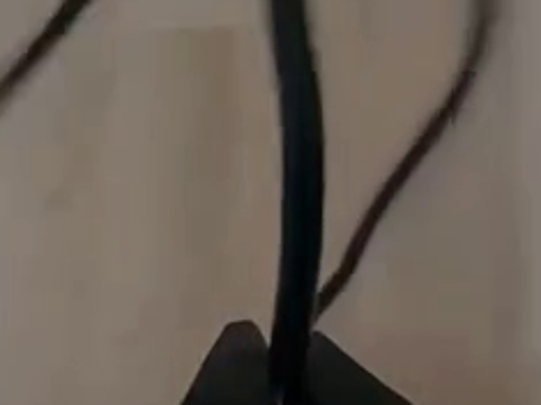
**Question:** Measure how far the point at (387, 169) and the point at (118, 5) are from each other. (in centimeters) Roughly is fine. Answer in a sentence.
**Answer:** The distance is about 11 centimetres.

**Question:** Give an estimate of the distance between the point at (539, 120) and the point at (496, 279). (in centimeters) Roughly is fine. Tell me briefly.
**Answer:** Estimated: 5 centimetres.

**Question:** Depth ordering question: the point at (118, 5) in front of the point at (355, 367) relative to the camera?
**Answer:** No.

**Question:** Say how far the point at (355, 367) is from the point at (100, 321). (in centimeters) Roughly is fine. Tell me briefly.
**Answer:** Close to 16 centimetres.

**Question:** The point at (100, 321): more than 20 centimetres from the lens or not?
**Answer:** Yes.

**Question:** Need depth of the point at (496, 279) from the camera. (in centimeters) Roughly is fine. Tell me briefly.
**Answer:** Close to 22 centimetres.

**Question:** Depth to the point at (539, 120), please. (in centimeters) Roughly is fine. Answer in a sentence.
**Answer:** It's roughly 22 centimetres from the lens.

